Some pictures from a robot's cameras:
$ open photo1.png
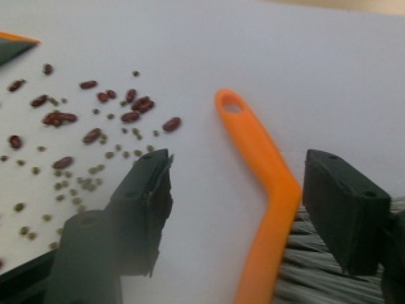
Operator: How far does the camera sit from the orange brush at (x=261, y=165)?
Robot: 174 mm
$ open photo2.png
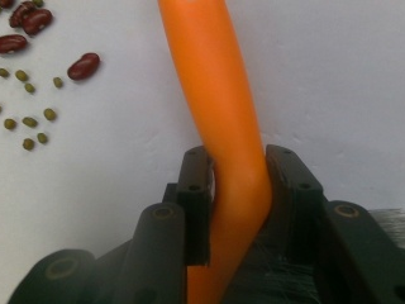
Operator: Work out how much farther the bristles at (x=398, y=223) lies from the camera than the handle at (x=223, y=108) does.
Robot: 30 mm
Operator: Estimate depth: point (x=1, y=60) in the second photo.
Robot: 135 mm
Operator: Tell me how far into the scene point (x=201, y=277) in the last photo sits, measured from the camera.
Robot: 81 mm
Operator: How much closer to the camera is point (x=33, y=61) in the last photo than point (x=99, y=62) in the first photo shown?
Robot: 165 mm
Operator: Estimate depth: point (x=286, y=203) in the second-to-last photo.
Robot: 157 mm
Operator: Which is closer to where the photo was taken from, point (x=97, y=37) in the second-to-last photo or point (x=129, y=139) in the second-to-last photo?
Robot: point (x=129, y=139) in the second-to-last photo
